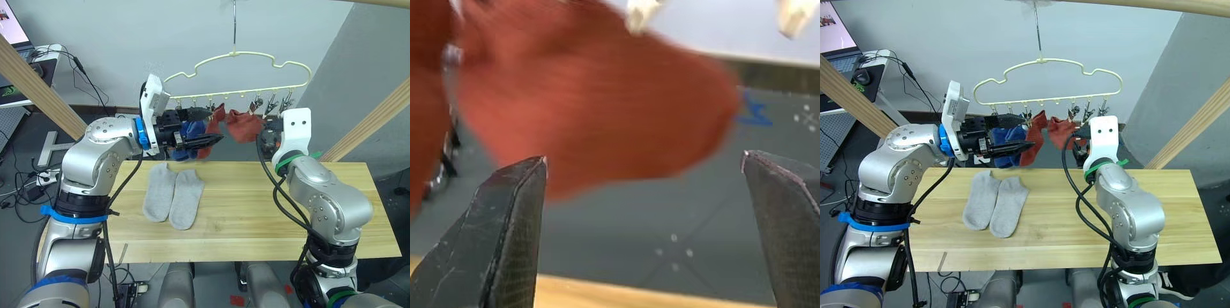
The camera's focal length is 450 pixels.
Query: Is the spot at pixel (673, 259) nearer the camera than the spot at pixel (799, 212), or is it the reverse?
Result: spot at pixel (799, 212)
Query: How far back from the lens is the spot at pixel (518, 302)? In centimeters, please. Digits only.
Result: 7.1
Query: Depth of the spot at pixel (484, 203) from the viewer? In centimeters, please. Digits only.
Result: 7.4
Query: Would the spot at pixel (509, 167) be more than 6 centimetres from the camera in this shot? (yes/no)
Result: Yes.
